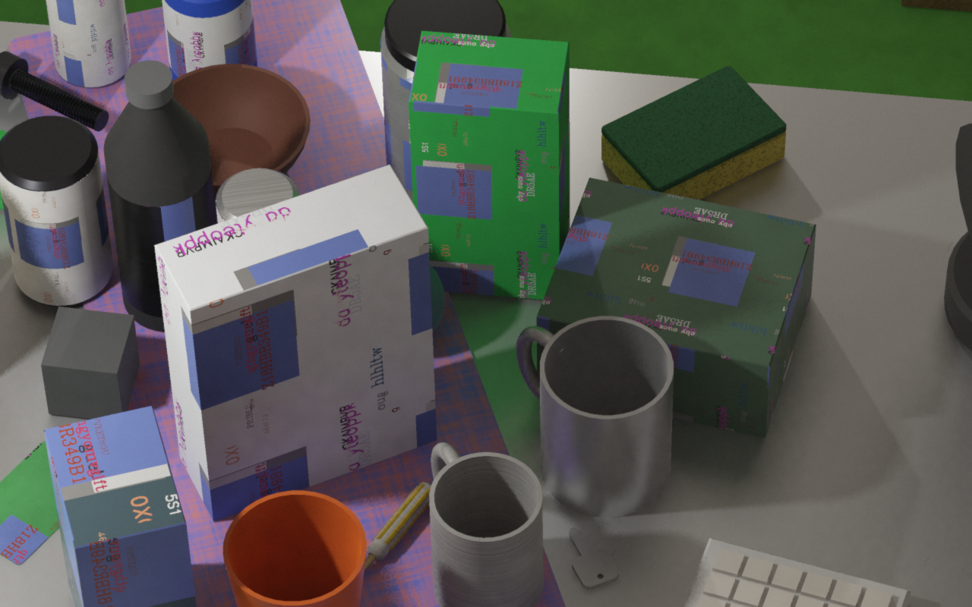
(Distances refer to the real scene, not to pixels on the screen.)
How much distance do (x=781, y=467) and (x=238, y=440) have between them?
0.35 meters

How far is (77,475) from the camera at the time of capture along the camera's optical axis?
2.36 meters

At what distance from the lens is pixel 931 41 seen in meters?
4.09

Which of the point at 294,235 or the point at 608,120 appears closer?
the point at 294,235

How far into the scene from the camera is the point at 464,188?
2.58 m

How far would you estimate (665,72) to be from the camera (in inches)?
160.01

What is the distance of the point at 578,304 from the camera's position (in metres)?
2.56

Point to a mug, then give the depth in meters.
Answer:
(602, 413), 2.586 meters

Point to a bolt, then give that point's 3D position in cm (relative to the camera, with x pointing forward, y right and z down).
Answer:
[46,92], at (275.6, -30.1, -14.5)

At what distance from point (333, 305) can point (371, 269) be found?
33mm

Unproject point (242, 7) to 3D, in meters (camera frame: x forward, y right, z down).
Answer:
(2.725, -0.165, -0.201)

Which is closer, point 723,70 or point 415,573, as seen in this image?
point 415,573

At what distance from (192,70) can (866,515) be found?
574 mm

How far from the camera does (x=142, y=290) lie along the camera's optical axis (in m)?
2.62

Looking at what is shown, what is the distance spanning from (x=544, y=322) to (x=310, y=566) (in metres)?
0.23

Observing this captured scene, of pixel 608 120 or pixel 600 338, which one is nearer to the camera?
pixel 600 338

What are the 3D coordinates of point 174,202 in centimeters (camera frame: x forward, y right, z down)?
(254.8, -19.8, -6.4)

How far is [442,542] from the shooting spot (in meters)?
2.44

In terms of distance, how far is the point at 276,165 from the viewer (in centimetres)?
272.7
